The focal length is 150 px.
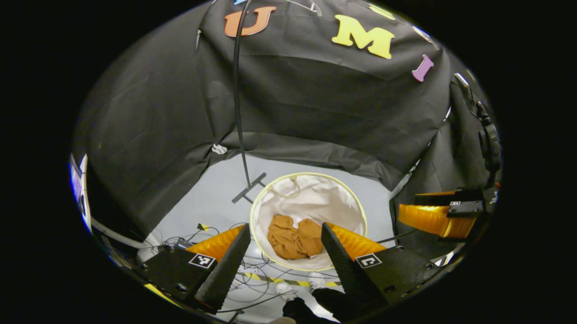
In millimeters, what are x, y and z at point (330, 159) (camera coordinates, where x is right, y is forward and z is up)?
(282, 1040, 51)

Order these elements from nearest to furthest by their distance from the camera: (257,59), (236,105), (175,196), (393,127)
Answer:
(236,105) < (257,59) < (393,127) < (175,196)

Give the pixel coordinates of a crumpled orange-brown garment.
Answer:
[295, 242]

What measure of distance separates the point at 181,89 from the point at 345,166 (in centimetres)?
122.0

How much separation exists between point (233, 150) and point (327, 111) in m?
0.771

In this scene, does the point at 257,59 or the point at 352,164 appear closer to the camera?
the point at 257,59

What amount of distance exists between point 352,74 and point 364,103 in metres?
0.202

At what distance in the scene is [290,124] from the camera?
0.881 metres

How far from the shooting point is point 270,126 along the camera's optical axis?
35.87 inches

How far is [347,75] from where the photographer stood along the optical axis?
54.3 centimetres

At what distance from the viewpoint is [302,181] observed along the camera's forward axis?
527 mm

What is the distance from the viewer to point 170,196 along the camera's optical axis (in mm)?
810

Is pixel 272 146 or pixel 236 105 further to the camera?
pixel 272 146

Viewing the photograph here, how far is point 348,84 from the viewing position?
0.586m

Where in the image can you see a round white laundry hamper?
(275, 209)

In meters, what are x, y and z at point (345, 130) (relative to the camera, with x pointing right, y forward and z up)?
(0.339, 0.842, 0.245)

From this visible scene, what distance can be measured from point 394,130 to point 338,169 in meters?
0.549

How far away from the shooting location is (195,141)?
0.825 meters

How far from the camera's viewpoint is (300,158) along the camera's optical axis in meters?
1.074
